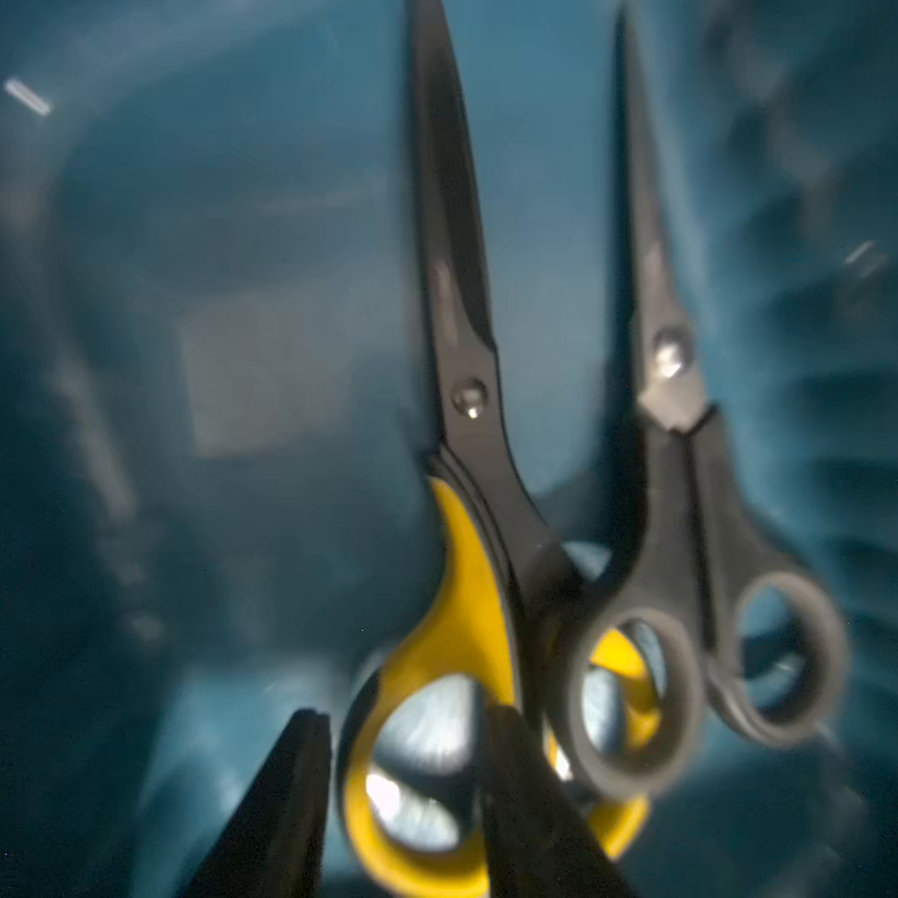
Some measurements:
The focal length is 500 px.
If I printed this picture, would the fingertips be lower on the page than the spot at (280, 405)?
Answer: Yes.
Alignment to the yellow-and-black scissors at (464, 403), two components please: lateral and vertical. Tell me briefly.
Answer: The offset is 1.3 cm to the right and 5.0 cm up.
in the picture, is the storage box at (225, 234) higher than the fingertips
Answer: Yes.
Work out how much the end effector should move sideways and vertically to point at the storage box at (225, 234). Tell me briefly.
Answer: Translate 3.4 cm to the left and 7.8 cm up.
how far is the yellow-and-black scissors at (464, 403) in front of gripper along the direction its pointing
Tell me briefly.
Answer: The yellow-and-black scissors at (464, 403): 3.1 cm.
